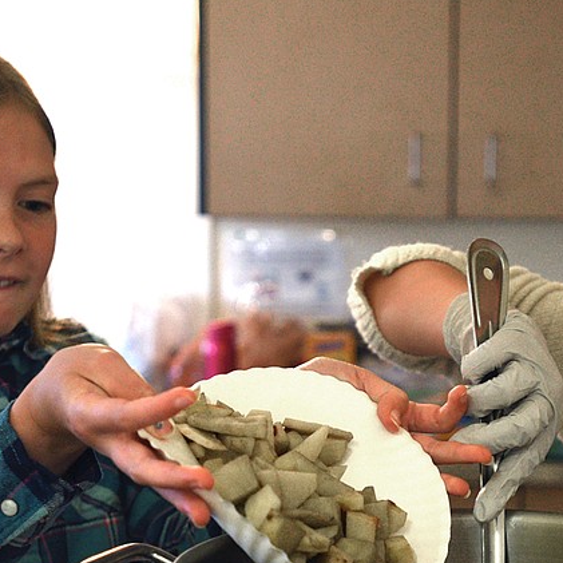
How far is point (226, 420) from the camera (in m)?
0.78
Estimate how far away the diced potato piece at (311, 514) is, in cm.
76.9
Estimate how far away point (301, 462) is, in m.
0.79
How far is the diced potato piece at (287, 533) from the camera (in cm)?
73.4
